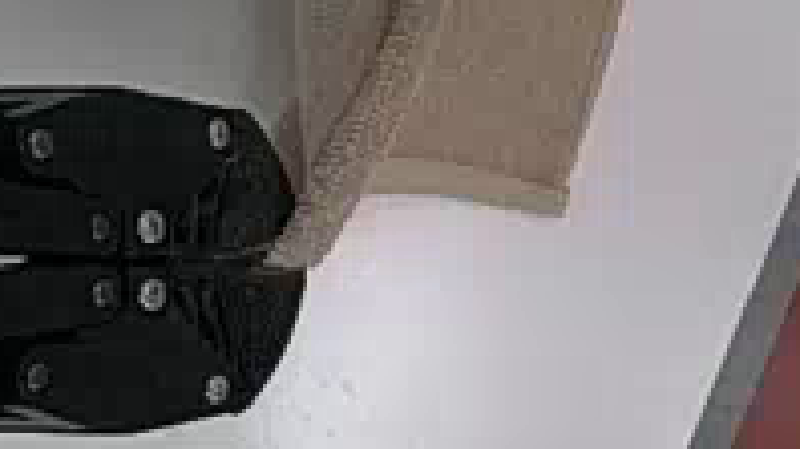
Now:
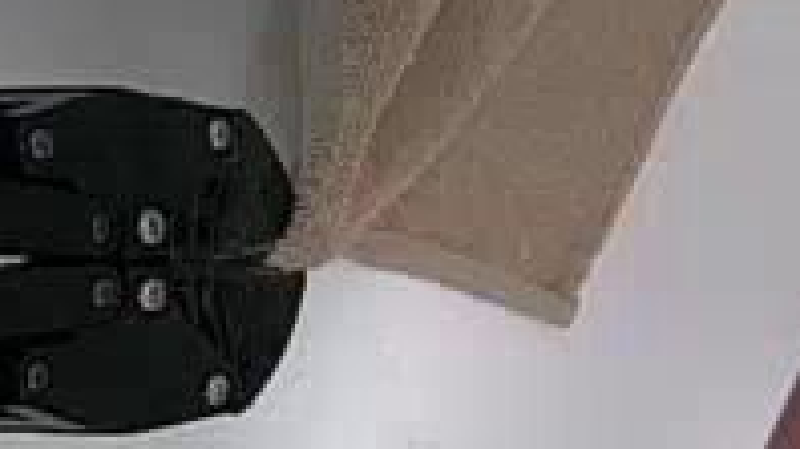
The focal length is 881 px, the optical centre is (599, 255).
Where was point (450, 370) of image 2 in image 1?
[359, 306]
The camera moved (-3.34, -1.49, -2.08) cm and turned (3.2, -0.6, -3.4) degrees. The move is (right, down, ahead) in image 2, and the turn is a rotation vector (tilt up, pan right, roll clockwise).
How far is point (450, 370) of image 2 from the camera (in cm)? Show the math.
Match in image 1: (359, 306)
Lens distortion: small
Corrected for the turn = (359, 306) rotated by (-3.2, 0.6, 3.4) degrees = (364, 341)
Shift in x = 364 - 450 = -86 px
Pixels from centre = 364 - 599 = -235 px
Depth = (focal length · move right - pixels from centre · move ahead) / shift = (881 · (-3.34) - (-235) · (-2.08)) / (-86) = (-2942.54 - 488.8) / (-86) = -3431.34 / (-86) = 39.9 cm
